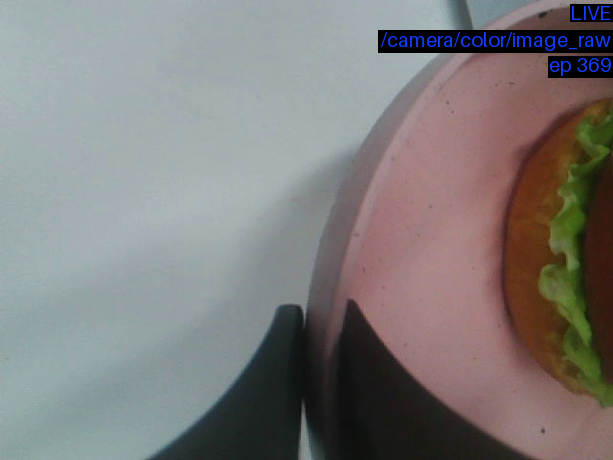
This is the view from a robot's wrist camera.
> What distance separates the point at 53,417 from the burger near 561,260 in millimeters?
211 millimetres
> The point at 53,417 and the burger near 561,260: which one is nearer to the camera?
The burger near 561,260
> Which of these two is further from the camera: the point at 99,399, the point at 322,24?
The point at 322,24
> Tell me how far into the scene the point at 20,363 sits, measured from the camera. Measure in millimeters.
203 millimetres
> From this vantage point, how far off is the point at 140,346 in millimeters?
227 millimetres
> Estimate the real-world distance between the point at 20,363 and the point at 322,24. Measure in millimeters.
222 millimetres
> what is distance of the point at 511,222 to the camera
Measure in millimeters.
161 millimetres
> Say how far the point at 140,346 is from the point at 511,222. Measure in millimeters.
172 millimetres
